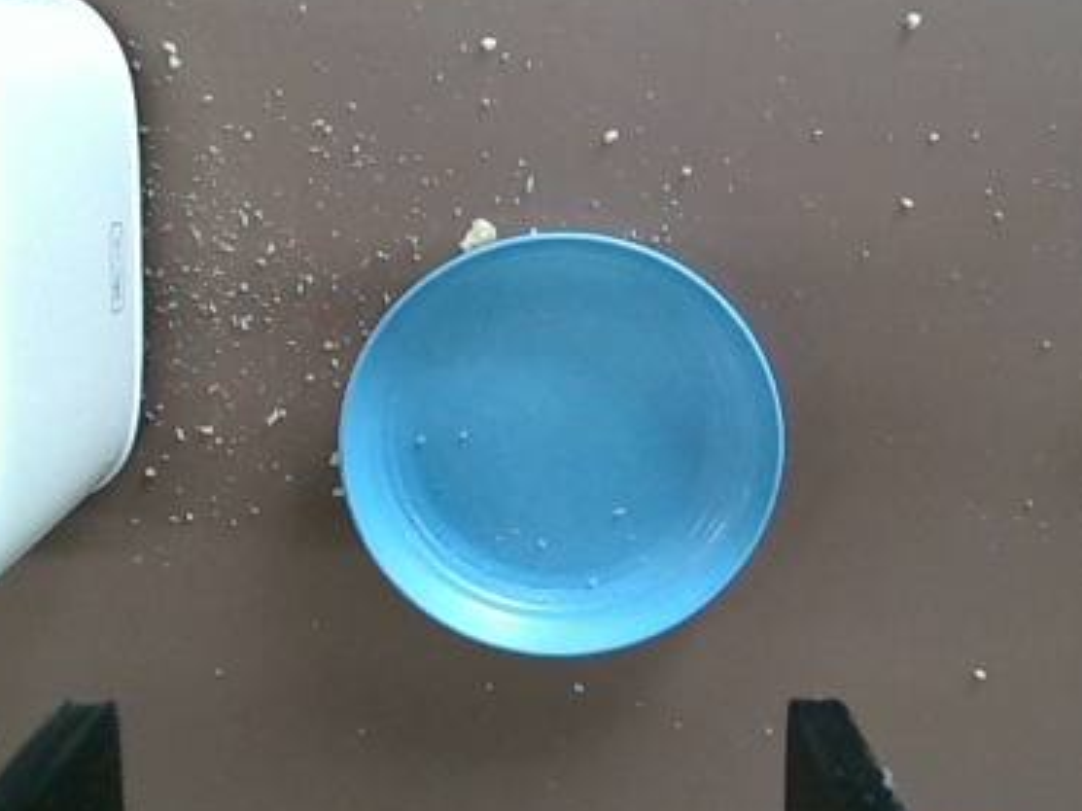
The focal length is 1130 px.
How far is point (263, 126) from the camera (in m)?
0.496
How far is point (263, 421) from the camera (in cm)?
52.4
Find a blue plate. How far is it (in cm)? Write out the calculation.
Position in the image: (561, 433)
Edges: (409, 293), (712, 596)
Span in the image = sqrt((712 - 409)**2 + (596 - 293)**2) = 429 px
Physical span ~ 19.6 cm
Depth = focal length * physical span / span in the image = 1130 * 19.6 / 429 = 51.6 cm
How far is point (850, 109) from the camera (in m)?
0.498
